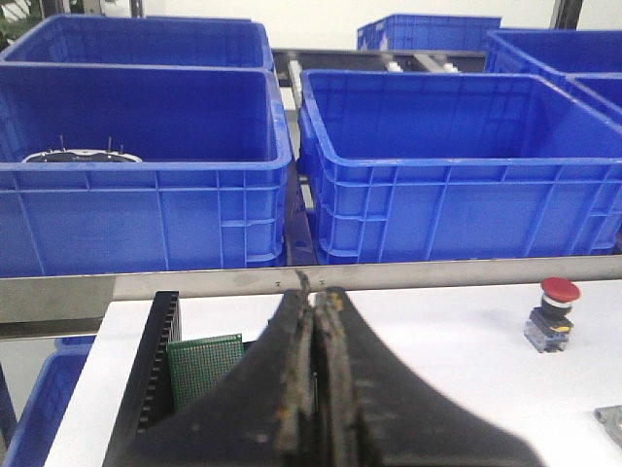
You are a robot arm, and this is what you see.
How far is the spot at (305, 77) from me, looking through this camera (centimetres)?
73.3 cm.

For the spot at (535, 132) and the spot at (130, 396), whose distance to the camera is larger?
The spot at (535, 132).

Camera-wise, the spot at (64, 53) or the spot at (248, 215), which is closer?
The spot at (248, 215).

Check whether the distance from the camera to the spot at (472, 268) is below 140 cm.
Yes.

